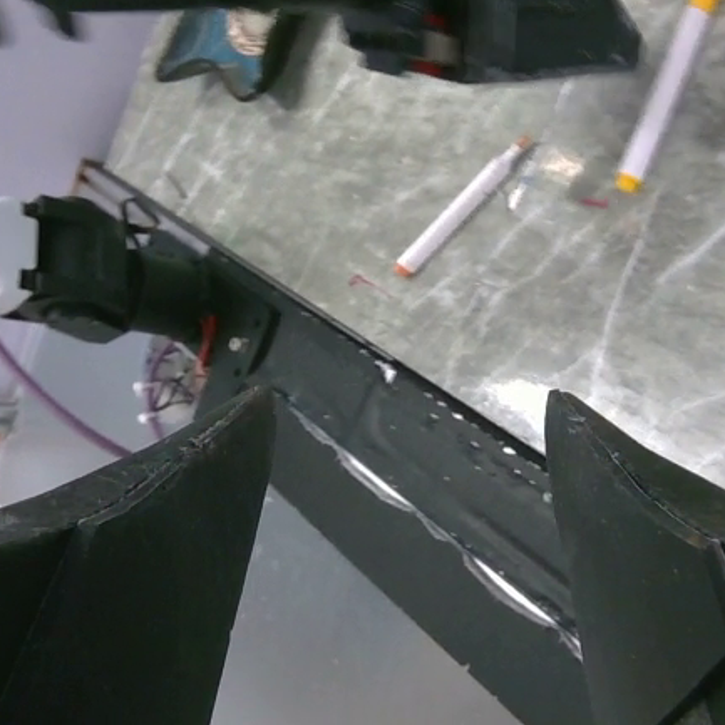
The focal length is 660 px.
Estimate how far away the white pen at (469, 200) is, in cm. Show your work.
Real size ≈ 11.0 cm
Opposite edges: (400, 273), (528, 139)
Apparent size = √((528 − 400)² + (273 − 139)²) = 185 px
Depth = focal length × real size ÷ apparent size = 660 × 11.0 ÷ 185 = 39.2 cm
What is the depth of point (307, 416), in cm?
44.8
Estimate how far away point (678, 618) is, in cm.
6.9
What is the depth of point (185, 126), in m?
0.606
